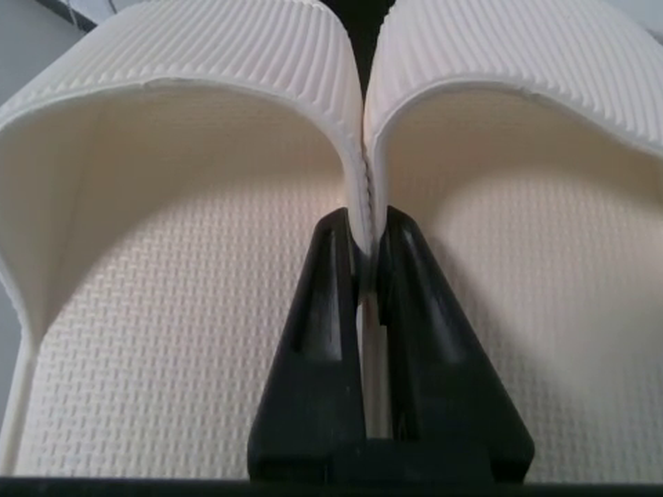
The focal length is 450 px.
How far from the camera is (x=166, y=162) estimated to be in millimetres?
216

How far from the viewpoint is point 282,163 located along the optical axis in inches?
8.64

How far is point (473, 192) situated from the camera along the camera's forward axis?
20.5 cm

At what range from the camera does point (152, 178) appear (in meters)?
0.216

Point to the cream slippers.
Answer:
(363,180)

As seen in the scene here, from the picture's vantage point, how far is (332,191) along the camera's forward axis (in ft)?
0.697

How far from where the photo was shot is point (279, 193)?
21.9 centimetres

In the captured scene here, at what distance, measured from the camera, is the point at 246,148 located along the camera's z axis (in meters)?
0.220
